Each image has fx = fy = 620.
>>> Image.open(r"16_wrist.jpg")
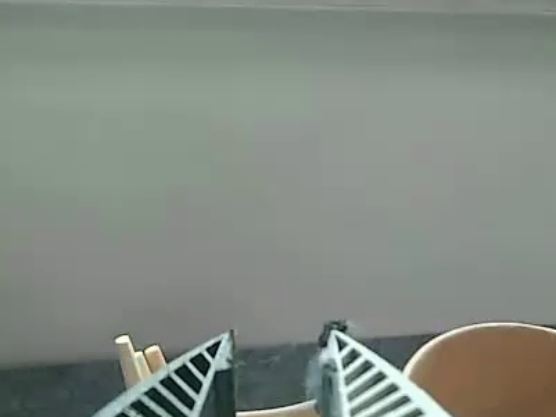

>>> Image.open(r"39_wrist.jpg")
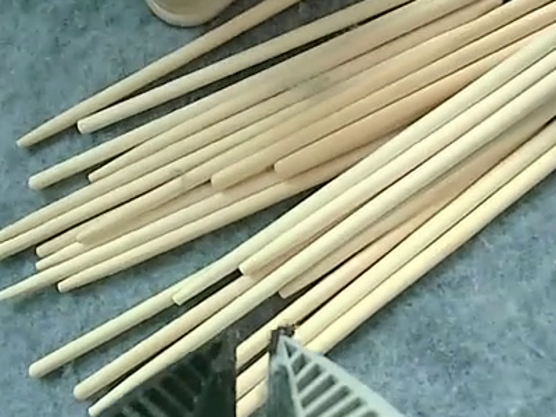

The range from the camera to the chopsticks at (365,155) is 0.202 meters.
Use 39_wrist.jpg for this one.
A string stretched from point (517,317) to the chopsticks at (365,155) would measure 0.067 meters.
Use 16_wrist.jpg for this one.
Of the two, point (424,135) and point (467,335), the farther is point (424,135).
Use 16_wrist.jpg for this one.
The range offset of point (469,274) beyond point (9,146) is 0.108 meters.
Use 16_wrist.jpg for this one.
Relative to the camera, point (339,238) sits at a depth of 0.418 meters.
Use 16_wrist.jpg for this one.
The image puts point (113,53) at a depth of 0.331 meters.
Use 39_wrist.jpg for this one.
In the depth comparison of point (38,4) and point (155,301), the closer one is point (155,301).
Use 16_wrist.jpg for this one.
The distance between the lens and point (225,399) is 0.121 meters.
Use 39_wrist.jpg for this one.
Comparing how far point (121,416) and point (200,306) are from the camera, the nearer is point (121,416).
